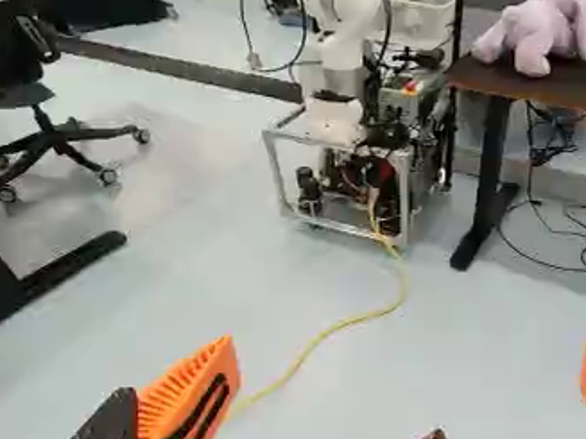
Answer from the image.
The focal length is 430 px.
> between the surface at <402, 115> and the purple plush toy at <543, 22> which is further from camera
surface at <402, 115>
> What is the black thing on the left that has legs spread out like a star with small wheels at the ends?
It is the base of an office chair.
> How much is the distance from the purple plush toy at <543, 22> to the surface at <430, 33> in metres? Just the number.
0.45
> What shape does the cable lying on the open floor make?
A long, winding curve
> Is the surface at <110, 167> or the surface at <416, 398> the nearer one?
surface at <416, 398>
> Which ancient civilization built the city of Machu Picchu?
Machu Picchu was built by the Inca civilization.
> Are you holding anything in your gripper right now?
No, your gripper isn't holding anything.
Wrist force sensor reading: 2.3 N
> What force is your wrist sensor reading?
2.3 N
